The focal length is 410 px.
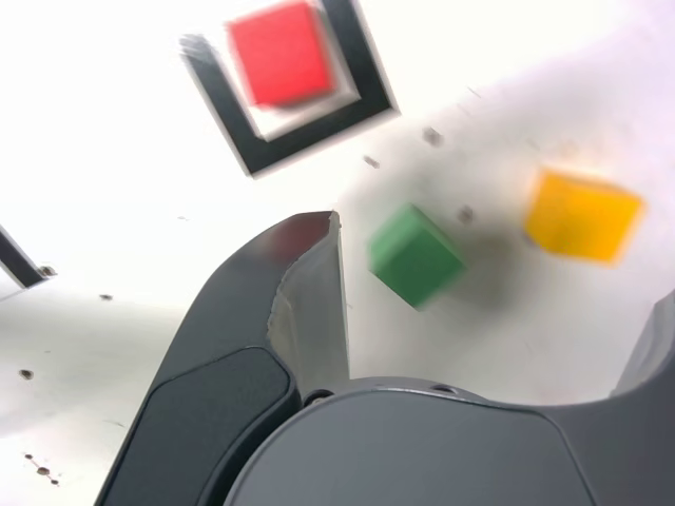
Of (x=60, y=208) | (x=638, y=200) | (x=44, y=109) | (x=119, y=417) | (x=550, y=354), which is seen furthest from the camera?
(x=119, y=417)

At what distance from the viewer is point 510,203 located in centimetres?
26.0

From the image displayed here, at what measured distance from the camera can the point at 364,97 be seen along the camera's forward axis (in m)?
0.235

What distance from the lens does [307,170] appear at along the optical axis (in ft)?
0.832

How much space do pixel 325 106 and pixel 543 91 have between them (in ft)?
0.407

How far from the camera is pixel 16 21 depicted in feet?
0.729

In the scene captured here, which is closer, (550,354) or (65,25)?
(65,25)

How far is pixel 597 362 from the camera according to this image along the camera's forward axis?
311 millimetres

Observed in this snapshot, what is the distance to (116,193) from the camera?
0.859 ft

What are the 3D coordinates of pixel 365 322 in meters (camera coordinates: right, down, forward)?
(0.023, 0.050, 0.299)

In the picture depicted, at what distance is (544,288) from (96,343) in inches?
13.10

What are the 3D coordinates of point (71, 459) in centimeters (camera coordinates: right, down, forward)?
(-23.9, 18.7, 37.0)

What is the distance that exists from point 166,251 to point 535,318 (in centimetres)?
26.4

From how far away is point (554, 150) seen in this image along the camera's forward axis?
245mm

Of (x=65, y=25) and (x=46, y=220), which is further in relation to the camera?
(x=46, y=220)

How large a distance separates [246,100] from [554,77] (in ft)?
0.572

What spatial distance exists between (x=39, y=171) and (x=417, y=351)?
0.283 m

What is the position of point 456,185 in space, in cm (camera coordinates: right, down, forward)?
(7.6, -4.3, 25.6)

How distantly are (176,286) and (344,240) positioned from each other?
12.3 cm

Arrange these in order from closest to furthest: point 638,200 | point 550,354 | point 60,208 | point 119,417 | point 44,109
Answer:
point 638,200 → point 44,109 → point 60,208 → point 550,354 → point 119,417

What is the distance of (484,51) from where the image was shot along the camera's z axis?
8.79 inches

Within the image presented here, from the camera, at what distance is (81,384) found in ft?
1.086

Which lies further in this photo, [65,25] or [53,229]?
[53,229]
